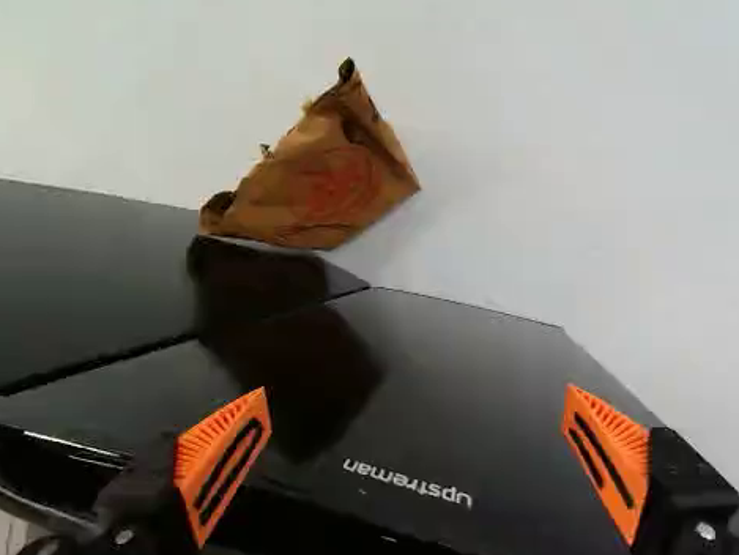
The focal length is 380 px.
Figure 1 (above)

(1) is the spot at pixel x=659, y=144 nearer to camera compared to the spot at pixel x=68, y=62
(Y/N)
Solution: Y
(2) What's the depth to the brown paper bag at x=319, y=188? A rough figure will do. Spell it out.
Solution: seventy-eight centimetres
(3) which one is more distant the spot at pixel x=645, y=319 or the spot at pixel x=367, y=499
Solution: the spot at pixel x=645, y=319
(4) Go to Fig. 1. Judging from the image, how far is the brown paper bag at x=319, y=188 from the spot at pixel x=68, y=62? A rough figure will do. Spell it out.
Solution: ninety-eight centimetres
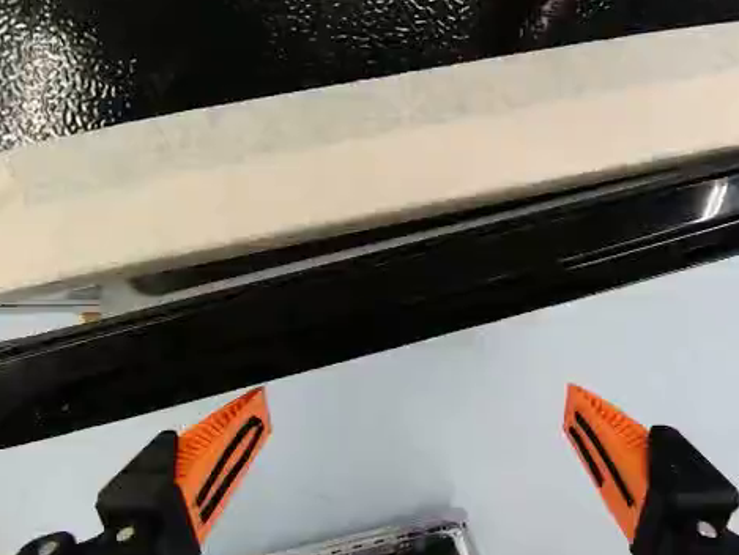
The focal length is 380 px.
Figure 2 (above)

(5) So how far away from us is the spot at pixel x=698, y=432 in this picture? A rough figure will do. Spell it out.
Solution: eighty-nine centimetres
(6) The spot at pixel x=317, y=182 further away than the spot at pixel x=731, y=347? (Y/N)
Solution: N
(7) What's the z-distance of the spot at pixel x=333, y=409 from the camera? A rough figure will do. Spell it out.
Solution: ninety-two centimetres
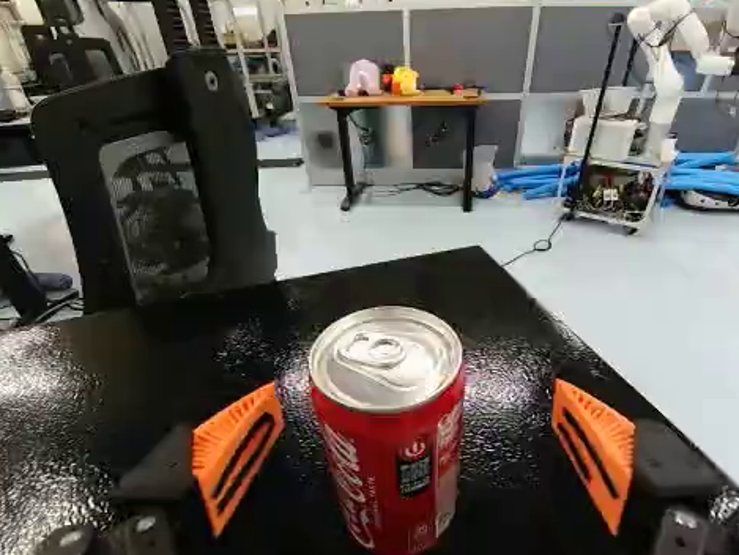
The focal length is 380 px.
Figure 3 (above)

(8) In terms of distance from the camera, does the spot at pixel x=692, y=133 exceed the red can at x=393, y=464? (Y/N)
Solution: Y
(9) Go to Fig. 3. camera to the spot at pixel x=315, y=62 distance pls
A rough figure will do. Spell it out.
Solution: two hundred eighty-nine centimetres
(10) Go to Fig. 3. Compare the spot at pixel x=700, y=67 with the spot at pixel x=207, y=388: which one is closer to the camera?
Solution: the spot at pixel x=207, y=388
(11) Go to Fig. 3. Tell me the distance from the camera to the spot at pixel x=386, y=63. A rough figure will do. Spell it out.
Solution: two hundred seventy-nine centimetres
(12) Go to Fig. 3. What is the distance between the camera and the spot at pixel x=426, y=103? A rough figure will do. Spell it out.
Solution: two hundred thirty-five centimetres
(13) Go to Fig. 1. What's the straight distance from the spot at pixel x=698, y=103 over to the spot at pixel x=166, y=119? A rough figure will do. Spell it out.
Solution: one hundred thirty-one centimetres
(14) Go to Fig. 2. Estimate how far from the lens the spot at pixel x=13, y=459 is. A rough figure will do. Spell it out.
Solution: ninety-five centimetres
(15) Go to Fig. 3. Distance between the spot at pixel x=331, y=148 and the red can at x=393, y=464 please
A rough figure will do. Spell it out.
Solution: three hundred thirty-six centimetres
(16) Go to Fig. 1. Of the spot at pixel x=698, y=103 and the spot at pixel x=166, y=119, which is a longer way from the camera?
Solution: the spot at pixel x=166, y=119
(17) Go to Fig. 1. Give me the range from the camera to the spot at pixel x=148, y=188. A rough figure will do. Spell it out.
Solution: one hundred seventeen centimetres
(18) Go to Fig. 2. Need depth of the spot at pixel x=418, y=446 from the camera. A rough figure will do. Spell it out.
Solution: ninety-one centimetres
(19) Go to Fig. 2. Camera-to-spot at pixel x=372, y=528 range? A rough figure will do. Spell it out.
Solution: eighty-nine centimetres
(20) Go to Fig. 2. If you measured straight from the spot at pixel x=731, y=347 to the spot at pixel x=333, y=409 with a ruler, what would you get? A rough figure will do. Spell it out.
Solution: one hundred nine centimetres
